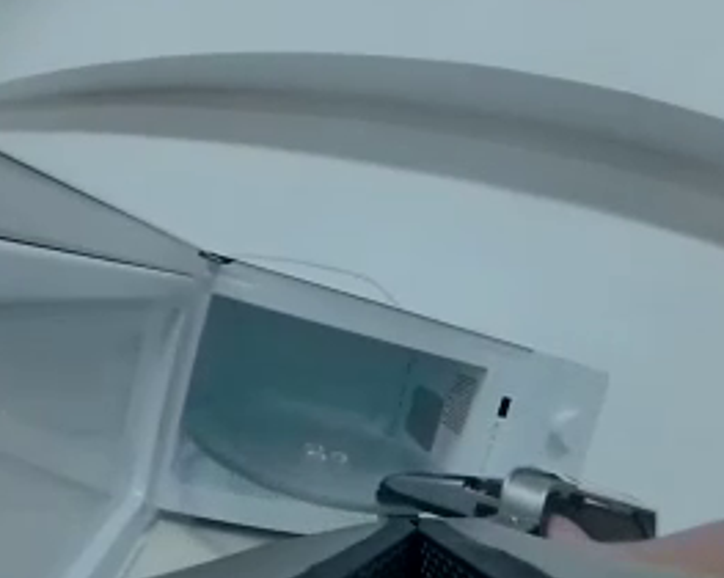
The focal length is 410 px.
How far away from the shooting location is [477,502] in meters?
0.241

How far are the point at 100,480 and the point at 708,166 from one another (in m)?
1.007

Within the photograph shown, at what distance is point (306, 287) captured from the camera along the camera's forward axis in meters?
0.376

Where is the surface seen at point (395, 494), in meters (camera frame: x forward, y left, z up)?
(0.283, -0.022, -0.151)

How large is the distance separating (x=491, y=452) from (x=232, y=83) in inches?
41.71

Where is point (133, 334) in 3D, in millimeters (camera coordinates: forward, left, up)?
(244, 142, -26)

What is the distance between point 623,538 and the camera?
0.192 meters

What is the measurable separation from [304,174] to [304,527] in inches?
29.88

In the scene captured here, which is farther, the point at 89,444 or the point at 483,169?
the point at 483,169

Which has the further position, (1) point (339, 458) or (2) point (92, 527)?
(1) point (339, 458)

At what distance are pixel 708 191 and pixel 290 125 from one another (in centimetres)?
92.9

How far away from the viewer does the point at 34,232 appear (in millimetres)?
113

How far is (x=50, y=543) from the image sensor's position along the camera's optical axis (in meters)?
0.167

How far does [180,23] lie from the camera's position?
0.976 meters

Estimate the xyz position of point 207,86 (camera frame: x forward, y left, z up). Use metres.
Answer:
(1.081, 0.431, 0.558)

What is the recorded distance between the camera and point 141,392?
0.953 ft

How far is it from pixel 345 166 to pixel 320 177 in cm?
6.2

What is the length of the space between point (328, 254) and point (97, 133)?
1.011 metres

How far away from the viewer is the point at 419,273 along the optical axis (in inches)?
32.04

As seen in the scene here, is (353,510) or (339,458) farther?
(339,458)

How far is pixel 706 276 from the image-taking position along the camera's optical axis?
62.2cm

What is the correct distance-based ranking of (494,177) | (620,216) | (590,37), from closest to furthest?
(590,37) < (620,216) < (494,177)

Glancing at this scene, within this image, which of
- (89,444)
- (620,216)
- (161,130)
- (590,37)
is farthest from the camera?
(161,130)
